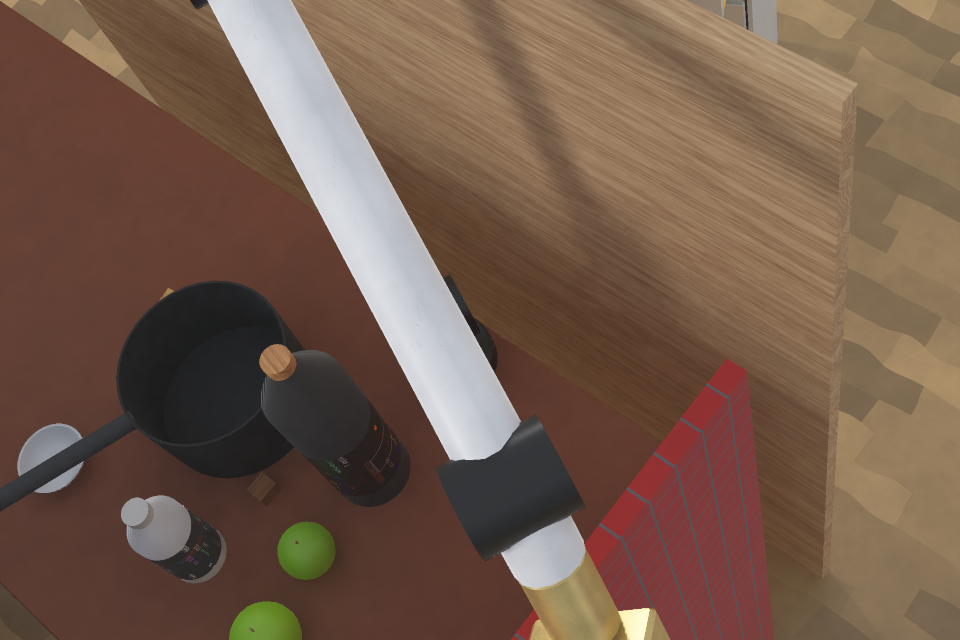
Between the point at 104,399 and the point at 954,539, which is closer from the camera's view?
the point at 104,399

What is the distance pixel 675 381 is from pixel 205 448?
0.67 meters

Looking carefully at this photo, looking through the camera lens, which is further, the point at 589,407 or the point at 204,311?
the point at 204,311

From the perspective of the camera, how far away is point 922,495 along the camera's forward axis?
2155 millimetres

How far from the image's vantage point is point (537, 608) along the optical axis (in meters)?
0.94

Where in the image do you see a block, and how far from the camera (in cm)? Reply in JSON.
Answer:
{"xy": [264, 489], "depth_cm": 148.0}

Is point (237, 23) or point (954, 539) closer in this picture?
point (237, 23)

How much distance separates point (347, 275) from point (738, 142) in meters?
0.64

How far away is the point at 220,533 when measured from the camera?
58.67 inches

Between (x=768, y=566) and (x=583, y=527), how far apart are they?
862 millimetres

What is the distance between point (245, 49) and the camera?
96.9cm

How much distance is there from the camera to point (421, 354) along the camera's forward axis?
0.91m

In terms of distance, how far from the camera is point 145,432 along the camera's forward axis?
1434 millimetres

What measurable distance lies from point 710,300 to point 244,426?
522 mm

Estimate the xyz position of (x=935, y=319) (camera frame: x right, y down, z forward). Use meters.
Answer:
(0.786, -0.001, 2.278)

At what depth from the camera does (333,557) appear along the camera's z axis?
1.42m

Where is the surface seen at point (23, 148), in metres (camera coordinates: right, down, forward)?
(-0.623, -0.234, 1.801)

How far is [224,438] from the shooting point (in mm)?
1412
